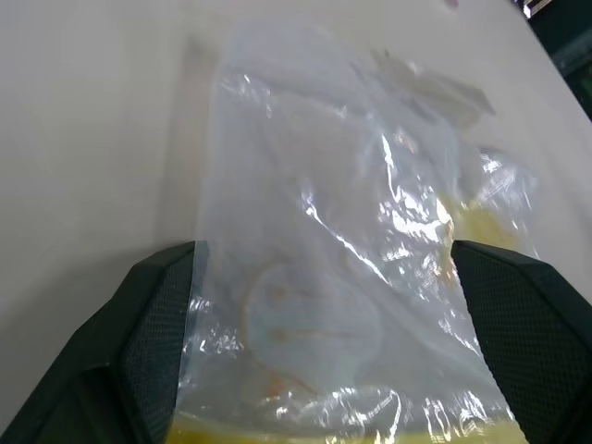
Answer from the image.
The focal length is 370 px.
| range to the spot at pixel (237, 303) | 3.8 inches |
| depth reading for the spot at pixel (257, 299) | 4.0 inches |
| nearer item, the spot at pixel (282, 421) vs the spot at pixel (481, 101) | The spot at pixel (282, 421) |
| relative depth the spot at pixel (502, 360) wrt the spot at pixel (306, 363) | -0.8 inches |
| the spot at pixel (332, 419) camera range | 3.8 inches |
